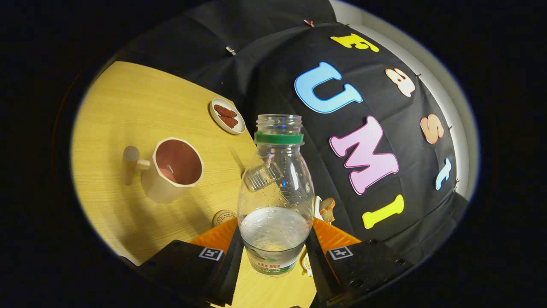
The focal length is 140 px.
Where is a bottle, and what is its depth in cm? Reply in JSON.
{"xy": [276, 203], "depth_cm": 8.8}
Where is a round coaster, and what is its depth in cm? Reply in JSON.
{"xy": [224, 215], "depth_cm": 27.8}
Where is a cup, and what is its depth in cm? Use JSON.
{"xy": [172, 183], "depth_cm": 13.7}
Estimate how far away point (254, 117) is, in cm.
70.4
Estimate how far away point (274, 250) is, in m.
0.091
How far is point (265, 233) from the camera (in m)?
0.090
